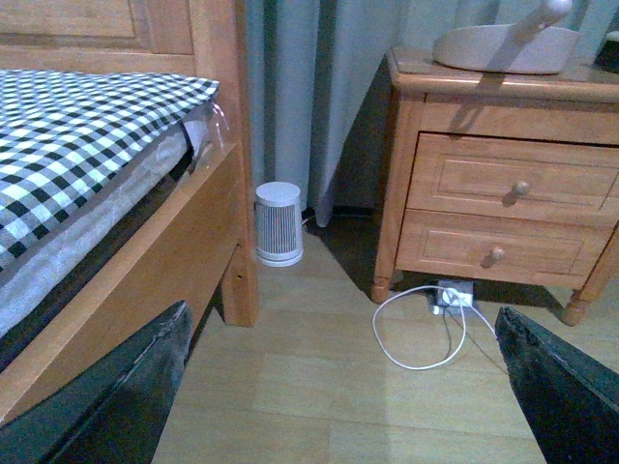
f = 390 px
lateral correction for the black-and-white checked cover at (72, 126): left
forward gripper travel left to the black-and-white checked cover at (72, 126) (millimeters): 249
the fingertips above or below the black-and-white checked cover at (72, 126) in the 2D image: below
